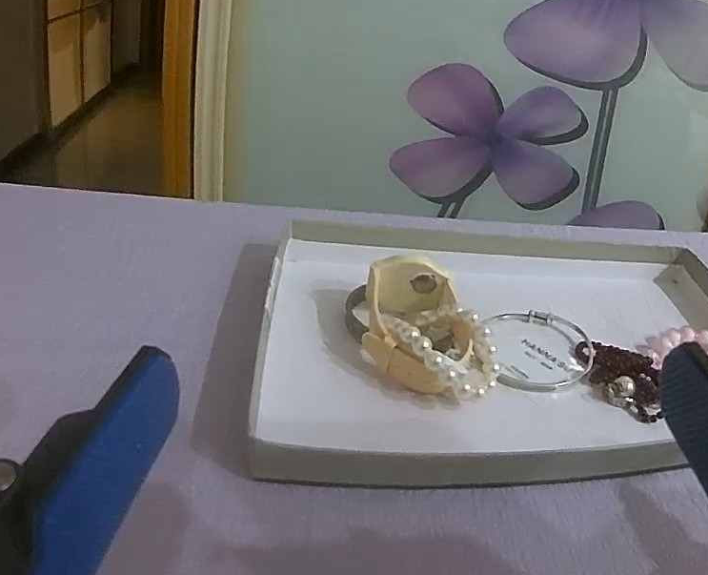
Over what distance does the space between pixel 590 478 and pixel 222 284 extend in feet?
0.774

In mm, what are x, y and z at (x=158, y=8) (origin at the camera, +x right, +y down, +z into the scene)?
(-1267, -1675, 3205)

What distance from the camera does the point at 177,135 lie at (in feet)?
2.367

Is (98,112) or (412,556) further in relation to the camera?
(98,112)

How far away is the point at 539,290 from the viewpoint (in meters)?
0.377

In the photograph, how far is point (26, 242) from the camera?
0.363 meters

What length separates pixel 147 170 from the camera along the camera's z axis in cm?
236.7

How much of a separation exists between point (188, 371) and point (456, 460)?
0.141 meters

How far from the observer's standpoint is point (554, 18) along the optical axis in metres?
0.674

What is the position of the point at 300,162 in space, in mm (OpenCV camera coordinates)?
(-73, -167, 777)

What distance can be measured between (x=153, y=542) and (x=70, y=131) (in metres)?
2.918

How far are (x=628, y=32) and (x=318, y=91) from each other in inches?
17.18

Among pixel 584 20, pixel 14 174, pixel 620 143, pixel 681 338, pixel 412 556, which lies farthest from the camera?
pixel 14 174

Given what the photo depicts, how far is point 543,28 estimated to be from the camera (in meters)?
0.683

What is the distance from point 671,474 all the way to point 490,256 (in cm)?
19.4

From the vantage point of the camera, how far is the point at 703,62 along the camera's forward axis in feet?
2.322

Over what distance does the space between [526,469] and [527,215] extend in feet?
2.168

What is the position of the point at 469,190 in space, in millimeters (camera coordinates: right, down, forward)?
(163, -137, 811)

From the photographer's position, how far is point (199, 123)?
72.0 cm

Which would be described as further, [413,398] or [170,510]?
[413,398]

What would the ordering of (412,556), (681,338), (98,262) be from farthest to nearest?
(98,262) > (681,338) > (412,556)

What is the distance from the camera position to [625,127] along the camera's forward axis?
76.3 cm

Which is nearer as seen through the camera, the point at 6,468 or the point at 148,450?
the point at 6,468
